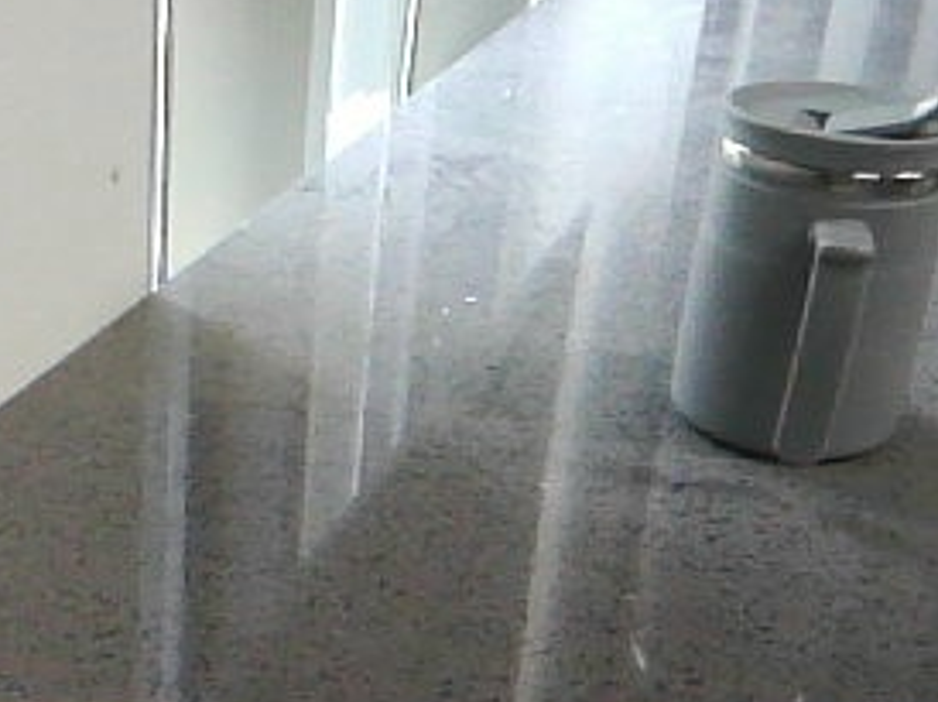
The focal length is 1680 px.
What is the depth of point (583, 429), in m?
0.643
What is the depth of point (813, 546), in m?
0.573
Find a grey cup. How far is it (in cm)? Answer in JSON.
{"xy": [823, 227], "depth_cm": 58.2}
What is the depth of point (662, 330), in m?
0.733
